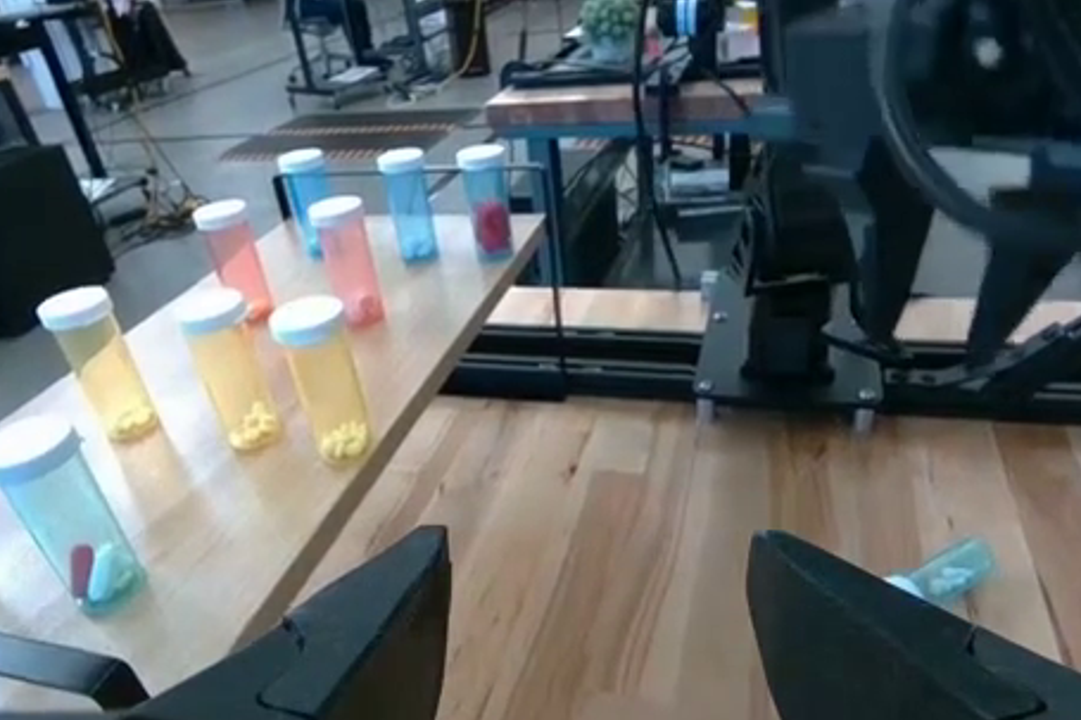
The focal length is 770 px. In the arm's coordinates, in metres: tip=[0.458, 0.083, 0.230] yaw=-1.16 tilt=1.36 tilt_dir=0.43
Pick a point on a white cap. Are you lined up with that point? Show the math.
White cap: at (24, 450)
Where the gripper would land if lowered straight down: below the image
Error right in the image: about -0.159 m
Error up in the image: about 0.095 m
Image right, in the arm's axes = (cos(yaw), sin(yaw)) = (cos(-1.16), sin(-1.16)) = (0.399, -0.917)
Image up, in the arm's axes = (-sin(yaw), cos(yaw)) = (0.917, 0.399)
Move = error right * image right + error up * image up = -0.159 * (0.399, -0.917) + 0.095 * (0.917, 0.399) = (0.024, 0.184) m
Goal = tip + move = (0.458, 0.083) + (0.024, 0.184) = (0.482, 0.267) m
Length of the move = sqrt(0.024^2 + 0.184^2) = 0.186 m
Lined up (within 0.02 m)? 0.186 >= 0.02, so no
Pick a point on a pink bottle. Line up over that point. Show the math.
Pink bottle: at (336, 215)
Where the gripper would land if lowered straight down: below the image
Error right in the image: about -0.114 m
Error up in the image: about 0.287 m
Image right, in the arm's axes = (cos(yaw), sin(yaw)) = (cos(-1.16), sin(-1.16)) = (0.399, -0.917)
Image up, in the arm's axes = (-sin(yaw), cos(yaw)) = (0.917, 0.399)
Move = error right * image right + error up * image up = -0.114 * (0.399, -0.917) + 0.287 * (0.917, 0.399) = (0.218, 0.219) m
Goal = tip + move = (0.458, 0.083) + (0.218, 0.219) = (0.676, 0.302) m
Length of the move = sqrt(0.218^2 + 0.219^2) = 0.309 m
Lined up before the move (within 0.02 m)? 0.309 >= 0.02, so no
